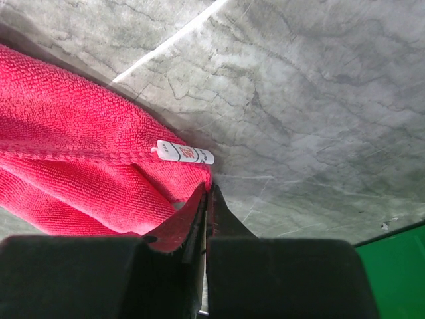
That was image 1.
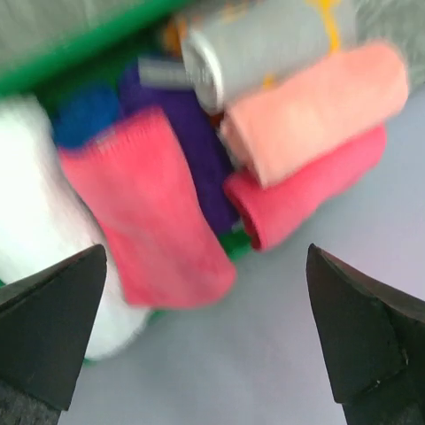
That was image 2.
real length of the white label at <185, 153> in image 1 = 3.0 cm
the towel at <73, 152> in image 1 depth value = 11.5 cm
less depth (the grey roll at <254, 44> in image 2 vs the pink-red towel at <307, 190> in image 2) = The grey roll
